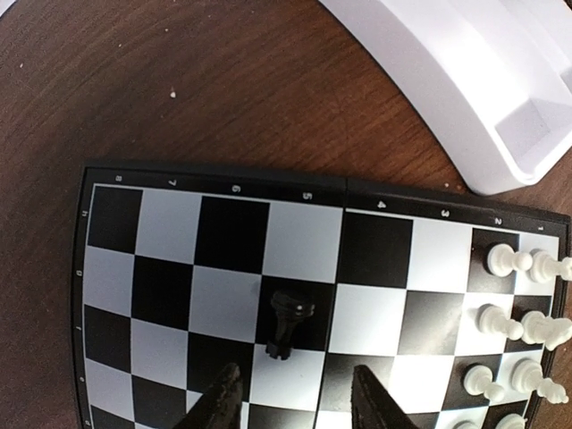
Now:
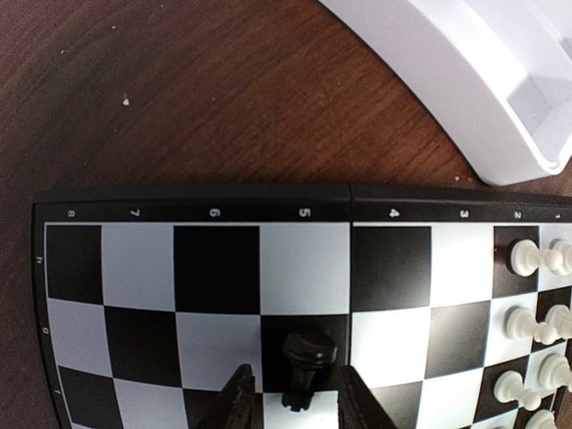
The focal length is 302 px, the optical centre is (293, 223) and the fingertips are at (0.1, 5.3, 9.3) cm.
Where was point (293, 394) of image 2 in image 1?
[276, 344]
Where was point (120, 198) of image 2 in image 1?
[161, 170]
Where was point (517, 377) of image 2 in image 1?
[486, 371]
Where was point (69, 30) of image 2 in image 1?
[127, 28]
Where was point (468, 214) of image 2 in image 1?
[449, 214]
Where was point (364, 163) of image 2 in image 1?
[364, 163]
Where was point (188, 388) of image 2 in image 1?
[192, 331]
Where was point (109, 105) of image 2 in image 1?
[158, 96]
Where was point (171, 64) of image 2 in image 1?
[213, 67]
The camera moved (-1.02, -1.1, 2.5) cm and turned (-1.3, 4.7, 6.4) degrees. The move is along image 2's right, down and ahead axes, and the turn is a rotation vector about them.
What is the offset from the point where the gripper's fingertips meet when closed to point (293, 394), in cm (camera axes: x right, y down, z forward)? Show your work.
In image 1: (276, 344)
Lens distortion: too large to triangulate
Estimated depth ≈ 9.6 cm
Right of the camera ≈ 0.0 cm
Down from the camera ≈ 6.1 cm
Offset = (right, down, depth) - fingertips = (0.0, 6.1, 9.6) - (0.1, 5.3, 9.3) = (-0.1, 0.8, 0.3) cm
Between the fingers? yes
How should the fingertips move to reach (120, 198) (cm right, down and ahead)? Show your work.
In image 1: (161, 170)
Lens distortion: significant, but it mostly cancels in the depth
With the camera's turn undone = (161, 170) rotated by (1.3, -4.7, -6.4) degrees = (124, 178)
Disparity in y = 178 - 198 = -20 px
Pixels from centre = 178 - 223 = -45 px
Depth = (focal length · move down - pixels from centre · move ahead) / disparity = (302 · (-1.1) - (-45) · 2.5) / (-20) = (-332.2 - (-112.5)) / (-20) = -219.7 / (-20) = 11.0 cm
Right of the camera ≈ -7.1 cm
Down from the camera ≈ -1.0 cm
Offset = (right, down, depth) - fingertips = (-7.1, -1.0, 11.0) - (0.1, 5.3, 9.3) = (-7.2, -6.3, 1.7) cm
Between the fingers? no
